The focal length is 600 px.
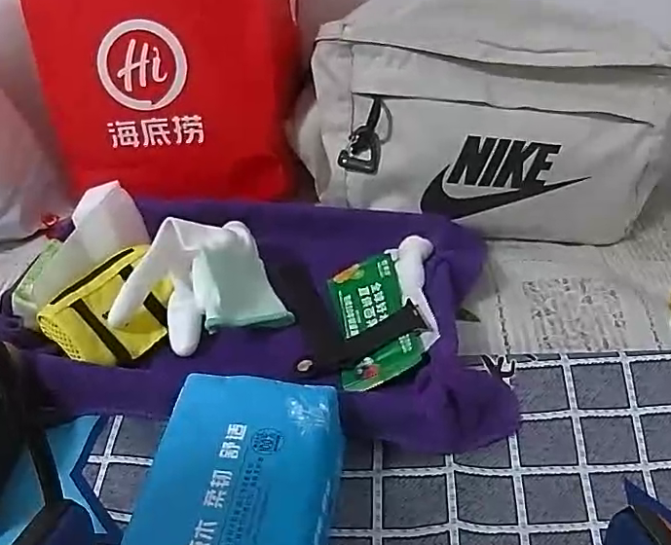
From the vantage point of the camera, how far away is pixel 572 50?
1.539 feet

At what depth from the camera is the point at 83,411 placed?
37.5 cm

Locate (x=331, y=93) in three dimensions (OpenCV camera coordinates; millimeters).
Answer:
(-4, -154, 499)

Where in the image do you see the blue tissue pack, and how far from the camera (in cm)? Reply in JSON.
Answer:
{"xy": [233, 529], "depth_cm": 24.8}

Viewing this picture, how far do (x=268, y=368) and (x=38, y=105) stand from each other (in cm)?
40.8

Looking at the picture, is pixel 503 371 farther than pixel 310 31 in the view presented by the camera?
No

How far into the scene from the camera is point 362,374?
384 millimetres

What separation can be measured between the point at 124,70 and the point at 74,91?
0.06m

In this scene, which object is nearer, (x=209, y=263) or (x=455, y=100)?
(x=209, y=263)

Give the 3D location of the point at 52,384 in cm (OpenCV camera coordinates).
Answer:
(-19.0, 7.1, 36.4)

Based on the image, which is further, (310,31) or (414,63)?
(310,31)

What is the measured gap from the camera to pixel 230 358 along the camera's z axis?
1.345 ft

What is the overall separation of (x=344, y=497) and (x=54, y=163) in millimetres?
460

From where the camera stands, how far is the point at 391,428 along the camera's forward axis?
33.6 centimetres

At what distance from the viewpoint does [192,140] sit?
519 millimetres

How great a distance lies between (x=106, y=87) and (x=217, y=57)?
0.362 ft

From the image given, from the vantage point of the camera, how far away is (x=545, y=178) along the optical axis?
1.572ft

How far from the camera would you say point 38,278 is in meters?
0.39
